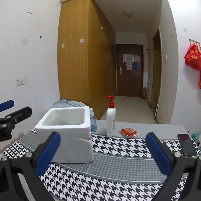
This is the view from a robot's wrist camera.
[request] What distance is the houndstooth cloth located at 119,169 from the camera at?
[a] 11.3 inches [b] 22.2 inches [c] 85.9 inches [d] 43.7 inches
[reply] [a]
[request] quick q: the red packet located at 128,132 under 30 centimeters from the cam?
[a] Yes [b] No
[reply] [b]
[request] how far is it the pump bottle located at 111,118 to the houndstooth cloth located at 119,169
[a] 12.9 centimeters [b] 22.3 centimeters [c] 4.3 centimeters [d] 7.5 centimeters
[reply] [b]
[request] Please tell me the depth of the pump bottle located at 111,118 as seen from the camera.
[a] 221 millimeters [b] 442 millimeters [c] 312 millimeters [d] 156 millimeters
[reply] [b]
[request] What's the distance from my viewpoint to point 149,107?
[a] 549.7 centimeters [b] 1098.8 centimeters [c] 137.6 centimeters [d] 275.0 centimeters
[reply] [d]
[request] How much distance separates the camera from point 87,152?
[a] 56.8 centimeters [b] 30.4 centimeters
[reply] [b]
